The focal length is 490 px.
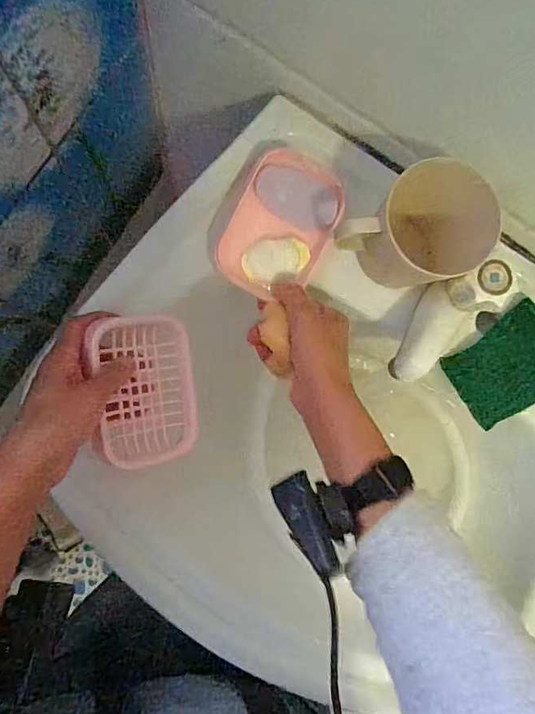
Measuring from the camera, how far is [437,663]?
0.277 metres

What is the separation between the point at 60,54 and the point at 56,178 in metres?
0.124

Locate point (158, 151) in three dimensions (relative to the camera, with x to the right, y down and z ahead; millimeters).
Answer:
(-137, -257, 610)

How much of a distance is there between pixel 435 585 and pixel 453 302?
0.241 meters

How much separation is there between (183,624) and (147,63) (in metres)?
0.557

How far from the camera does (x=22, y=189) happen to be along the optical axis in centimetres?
45.3

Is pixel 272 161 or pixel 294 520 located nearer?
pixel 294 520

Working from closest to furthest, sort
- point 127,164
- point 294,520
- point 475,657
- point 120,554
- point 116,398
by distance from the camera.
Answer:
point 475,657 → point 294,520 → point 116,398 → point 120,554 → point 127,164

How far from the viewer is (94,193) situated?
560 mm

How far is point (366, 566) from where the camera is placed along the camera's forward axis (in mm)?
320

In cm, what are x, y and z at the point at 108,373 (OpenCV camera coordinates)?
(-13.1, 1.3, 40.1)

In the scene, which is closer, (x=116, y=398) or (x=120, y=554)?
(x=116, y=398)

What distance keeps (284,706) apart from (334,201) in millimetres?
436

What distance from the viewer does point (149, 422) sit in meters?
0.420

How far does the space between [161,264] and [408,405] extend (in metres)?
0.328

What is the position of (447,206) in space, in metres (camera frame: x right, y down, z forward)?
(0.150, -0.125, 0.404)

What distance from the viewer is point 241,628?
0.459 metres

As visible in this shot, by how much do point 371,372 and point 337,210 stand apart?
0.691ft

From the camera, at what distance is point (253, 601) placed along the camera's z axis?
474 millimetres

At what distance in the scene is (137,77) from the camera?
0.508 metres

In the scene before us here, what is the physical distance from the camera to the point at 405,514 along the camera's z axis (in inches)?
12.20

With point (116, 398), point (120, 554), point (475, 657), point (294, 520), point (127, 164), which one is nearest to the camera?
point (475, 657)

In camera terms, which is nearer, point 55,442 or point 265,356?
point 55,442
